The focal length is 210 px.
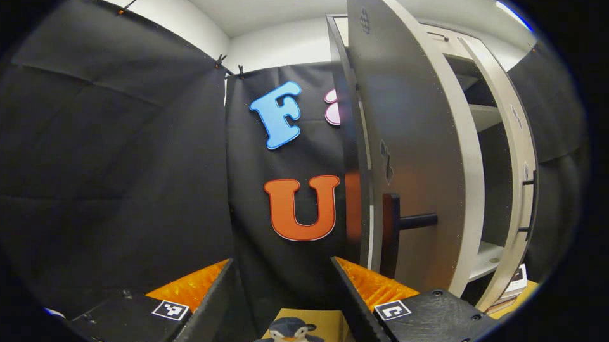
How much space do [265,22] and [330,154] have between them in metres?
1.472

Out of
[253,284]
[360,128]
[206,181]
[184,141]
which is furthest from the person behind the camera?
[253,284]

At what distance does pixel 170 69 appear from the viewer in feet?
1.699

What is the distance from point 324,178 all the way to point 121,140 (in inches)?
28.66

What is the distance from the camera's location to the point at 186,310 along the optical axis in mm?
56

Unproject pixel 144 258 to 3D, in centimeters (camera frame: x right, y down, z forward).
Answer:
(-46.2, 29.7, 40.6)

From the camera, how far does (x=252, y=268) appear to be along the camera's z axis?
80.3 centimetres

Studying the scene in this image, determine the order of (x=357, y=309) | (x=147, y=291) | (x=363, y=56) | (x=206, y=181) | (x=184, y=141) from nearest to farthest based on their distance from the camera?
(x=357, y=309)
(x=363, y=56)
(x=147, y=291)
(x=184, y=141)
(x=206, y=181)

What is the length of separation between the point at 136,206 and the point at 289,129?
68.2 cm

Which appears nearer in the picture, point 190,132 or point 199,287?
point 199,287

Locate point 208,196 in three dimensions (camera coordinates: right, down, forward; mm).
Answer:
(-361, 111, 695)

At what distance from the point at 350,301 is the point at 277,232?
2.548ft

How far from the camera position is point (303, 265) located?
791 mm

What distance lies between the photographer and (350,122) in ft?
1.150

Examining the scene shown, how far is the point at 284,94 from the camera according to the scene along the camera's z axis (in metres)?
0.871

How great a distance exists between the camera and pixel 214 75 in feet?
2.489

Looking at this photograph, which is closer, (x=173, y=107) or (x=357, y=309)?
(x=357, y=309)

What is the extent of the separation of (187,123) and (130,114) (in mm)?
237

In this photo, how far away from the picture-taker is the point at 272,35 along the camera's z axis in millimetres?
1266

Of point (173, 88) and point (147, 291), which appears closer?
point (147, 291)

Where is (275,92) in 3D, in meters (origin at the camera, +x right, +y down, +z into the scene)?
(-0.129, -0.417, 0.877)

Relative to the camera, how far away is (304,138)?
0.846 meters

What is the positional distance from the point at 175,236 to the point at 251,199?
0.373 m
